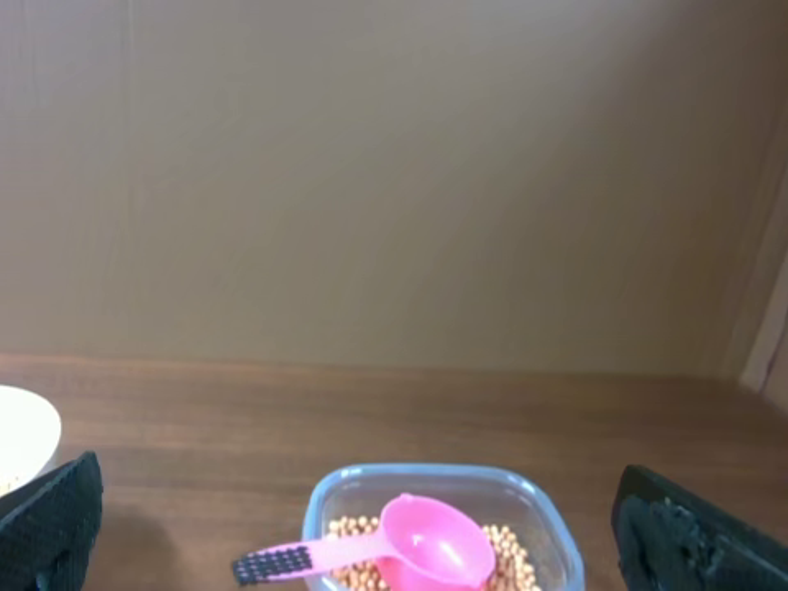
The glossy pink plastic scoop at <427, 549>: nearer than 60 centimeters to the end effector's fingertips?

Yes

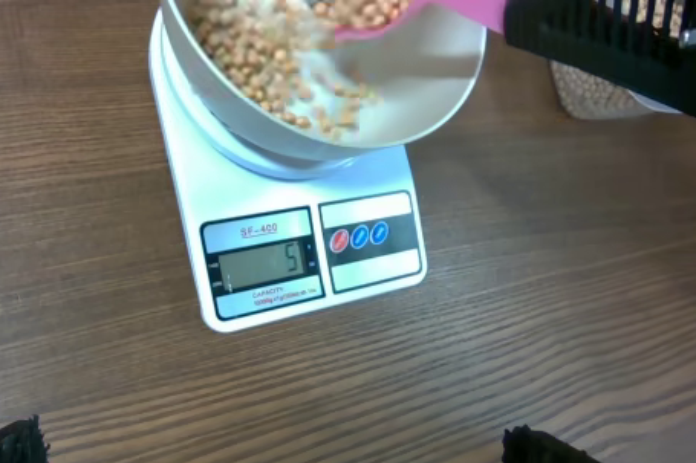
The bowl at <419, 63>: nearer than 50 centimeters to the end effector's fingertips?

Yes

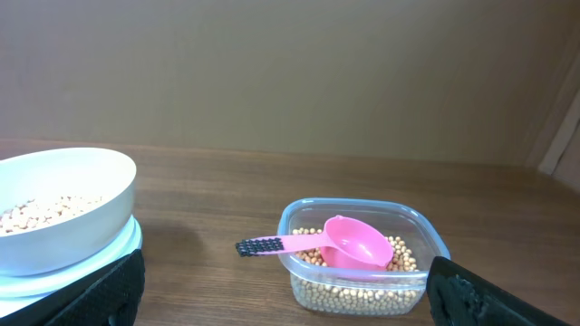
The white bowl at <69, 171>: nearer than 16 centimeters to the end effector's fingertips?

No

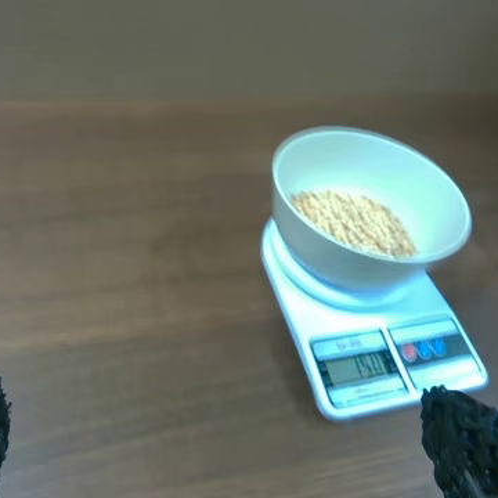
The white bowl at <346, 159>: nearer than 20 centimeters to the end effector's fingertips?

No

